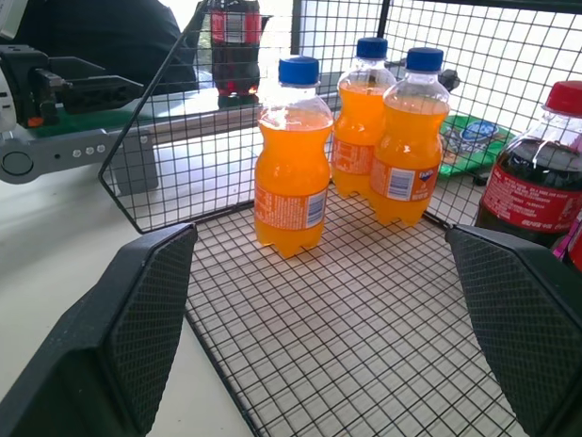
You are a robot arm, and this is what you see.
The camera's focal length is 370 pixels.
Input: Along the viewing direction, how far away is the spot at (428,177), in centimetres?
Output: 34.2 cm.
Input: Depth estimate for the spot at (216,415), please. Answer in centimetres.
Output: 20.6 cm.
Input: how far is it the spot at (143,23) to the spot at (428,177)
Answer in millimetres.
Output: 779 mm.
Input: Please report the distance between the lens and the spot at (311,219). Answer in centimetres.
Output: 30.5 cm.
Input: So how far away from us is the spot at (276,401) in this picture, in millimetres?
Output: 213 mm.
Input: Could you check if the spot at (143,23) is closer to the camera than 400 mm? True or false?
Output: False.
